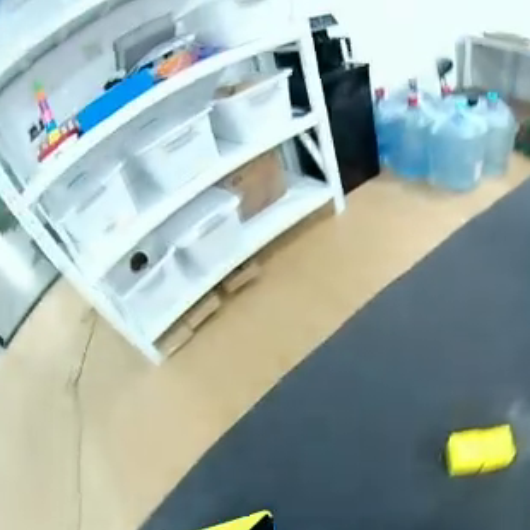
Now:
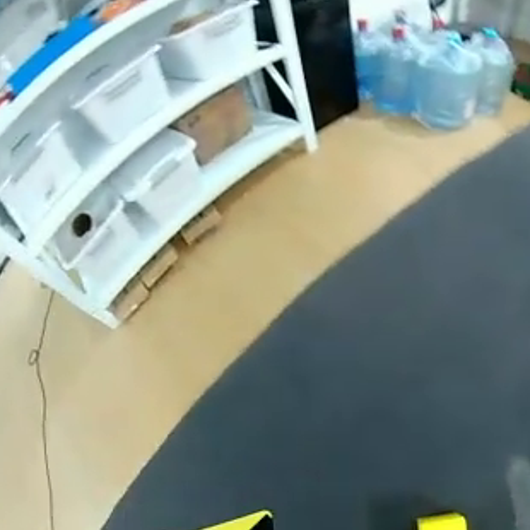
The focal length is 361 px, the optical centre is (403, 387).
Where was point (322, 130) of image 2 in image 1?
[349, 193]
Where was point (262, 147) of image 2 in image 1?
[296, 208]
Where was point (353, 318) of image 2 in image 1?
[401, 318]
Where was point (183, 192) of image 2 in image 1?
[227, 243]
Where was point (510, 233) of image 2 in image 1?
[504, 264]
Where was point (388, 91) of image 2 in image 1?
[406, 158]
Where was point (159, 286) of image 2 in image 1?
[202, 329]
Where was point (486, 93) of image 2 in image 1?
[492, 154]
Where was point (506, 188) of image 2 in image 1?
[501, 234]
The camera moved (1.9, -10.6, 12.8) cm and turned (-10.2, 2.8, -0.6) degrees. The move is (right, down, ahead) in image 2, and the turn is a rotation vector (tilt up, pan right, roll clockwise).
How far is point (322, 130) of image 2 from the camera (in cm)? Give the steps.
In image 1: (349, 193)
Lens distortion: too large to triangulate
Depth by eye ≈ 136.1 cm
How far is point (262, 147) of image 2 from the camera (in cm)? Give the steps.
In image 1: (296, 208)
Lens distortion: too large to triangulate
Depth by eye ≈ 110.9 cm
